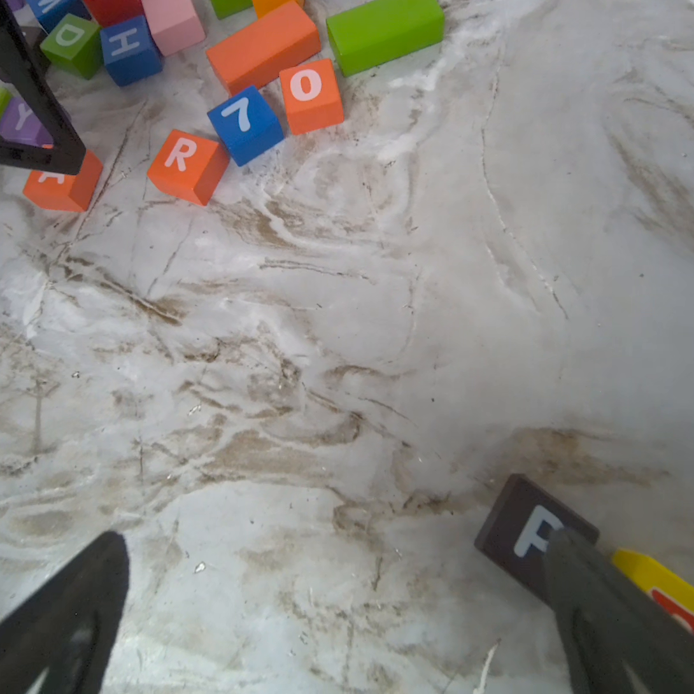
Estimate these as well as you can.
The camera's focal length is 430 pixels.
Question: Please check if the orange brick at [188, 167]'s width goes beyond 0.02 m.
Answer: Yes.

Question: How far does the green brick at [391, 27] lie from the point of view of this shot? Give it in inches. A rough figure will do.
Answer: The camera is 9 in from the green brick at [391, 27].

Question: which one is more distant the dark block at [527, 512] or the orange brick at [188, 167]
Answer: That would be the orange brick.

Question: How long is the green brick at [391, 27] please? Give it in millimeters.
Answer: I make the green brick at [391, 27] about 62 mm.

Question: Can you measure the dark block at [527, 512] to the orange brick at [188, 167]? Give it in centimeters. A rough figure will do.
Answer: Close to 21 cm.

